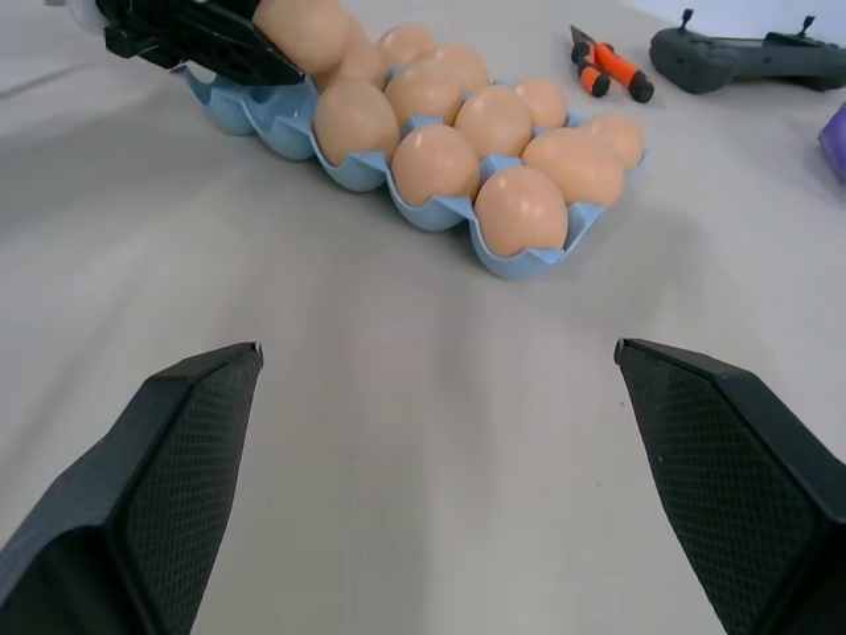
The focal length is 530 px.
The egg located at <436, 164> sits 235 millimeters from the camera.
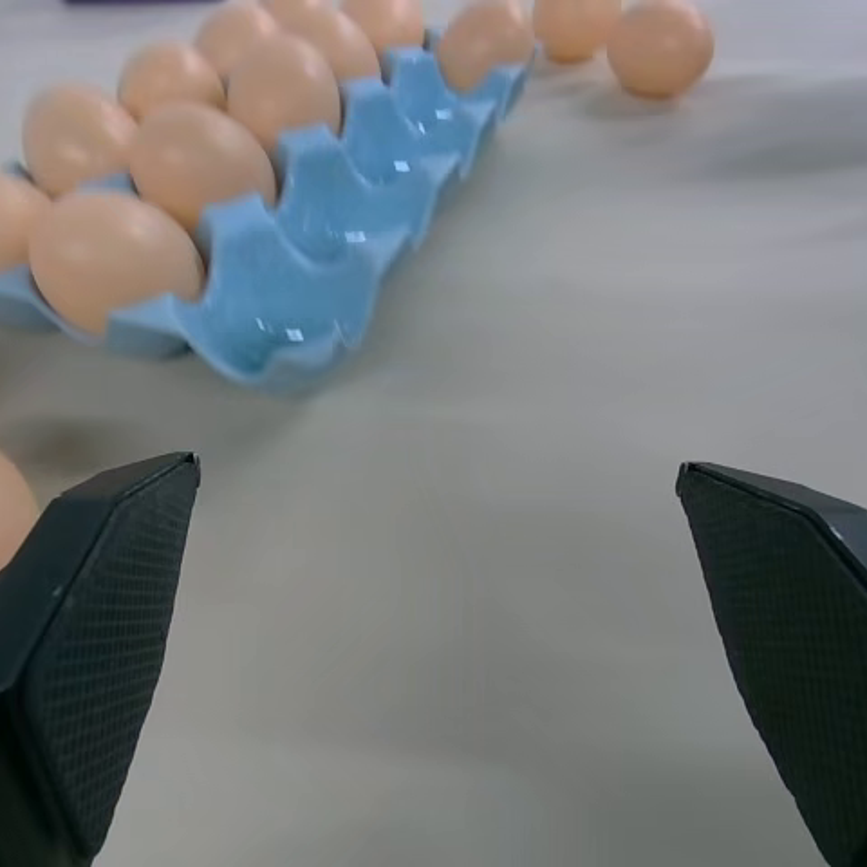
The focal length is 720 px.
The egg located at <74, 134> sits 222 millimeters from the camera.
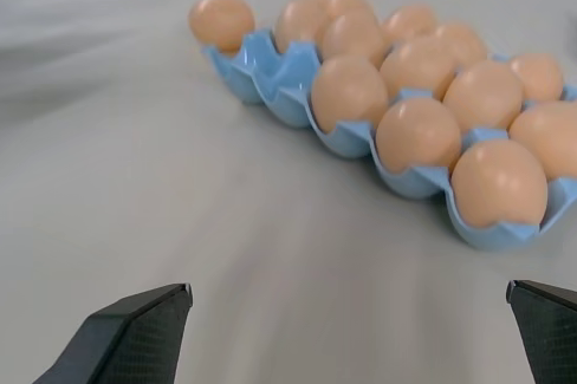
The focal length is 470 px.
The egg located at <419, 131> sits 218 millimeters from the camera.
